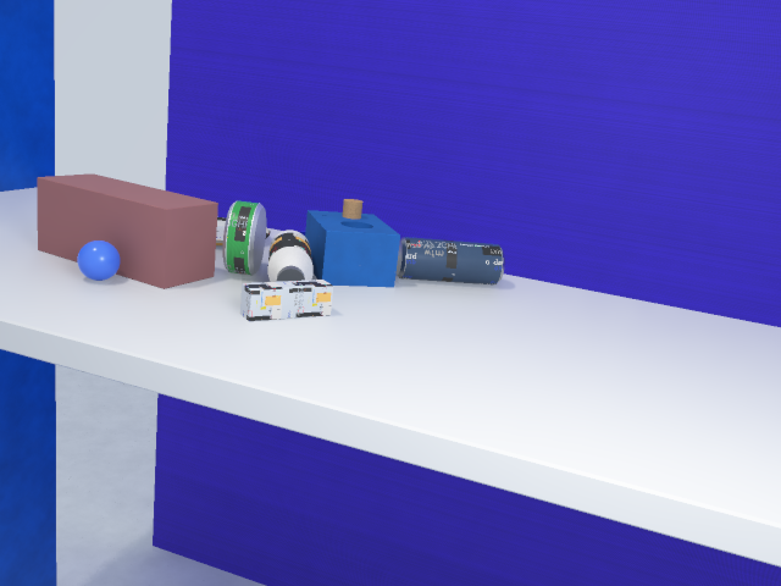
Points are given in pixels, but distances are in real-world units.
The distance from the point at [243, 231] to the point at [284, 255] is 6.4 cm.
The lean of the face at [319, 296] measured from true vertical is 0 deg.
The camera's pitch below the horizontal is 16 deg.
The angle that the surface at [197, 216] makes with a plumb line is 0 deg.
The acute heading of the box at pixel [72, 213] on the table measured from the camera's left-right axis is 29 deg.
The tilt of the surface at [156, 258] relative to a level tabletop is 90 deg.
